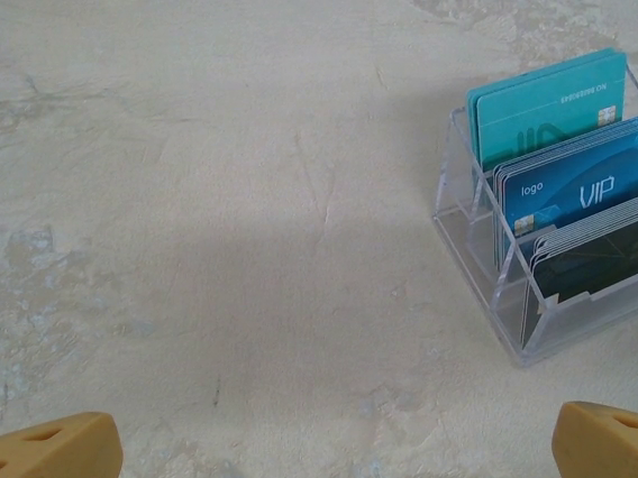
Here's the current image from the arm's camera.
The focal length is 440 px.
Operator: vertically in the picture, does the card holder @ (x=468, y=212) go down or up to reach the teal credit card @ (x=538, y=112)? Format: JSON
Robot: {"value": "up"}
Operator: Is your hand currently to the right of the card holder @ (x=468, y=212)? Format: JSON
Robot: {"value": false}
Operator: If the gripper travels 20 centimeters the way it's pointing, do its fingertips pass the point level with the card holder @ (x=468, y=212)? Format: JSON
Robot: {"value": true}
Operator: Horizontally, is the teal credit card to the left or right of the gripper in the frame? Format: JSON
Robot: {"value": "right"}
